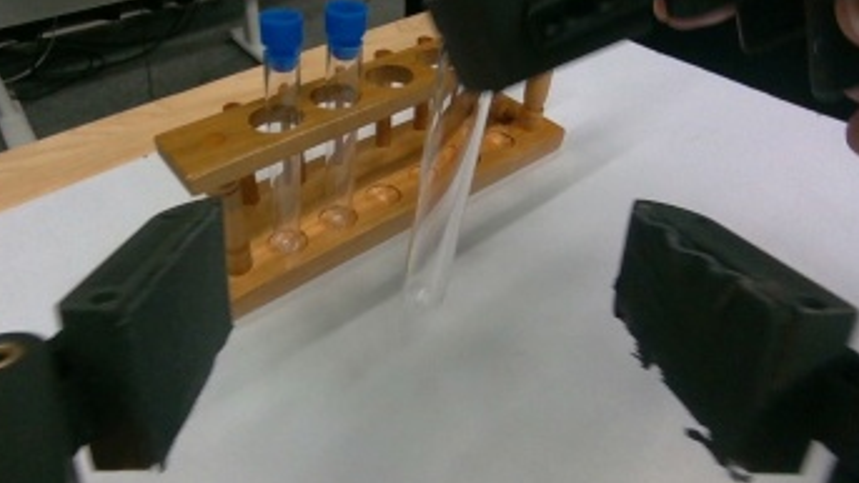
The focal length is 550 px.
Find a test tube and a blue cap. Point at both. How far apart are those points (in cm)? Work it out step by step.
Test tube: at (344, 8), depth ~ 20.9 cm
Blue cap: at (279, 18), depth ~ 20.2 cm
Gap in the image plane ~ 2.5 cm
Depth gap = 20.9 - 20.2 = 0.7 cm
Total distance = sqrt(gap in the image plane**2 + depth gap**2) = sqrt(2.5**2 + 0.7**2) = 2.6 cm
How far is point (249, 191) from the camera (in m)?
0.29
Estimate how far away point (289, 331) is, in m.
0.25
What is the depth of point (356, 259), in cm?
28.3
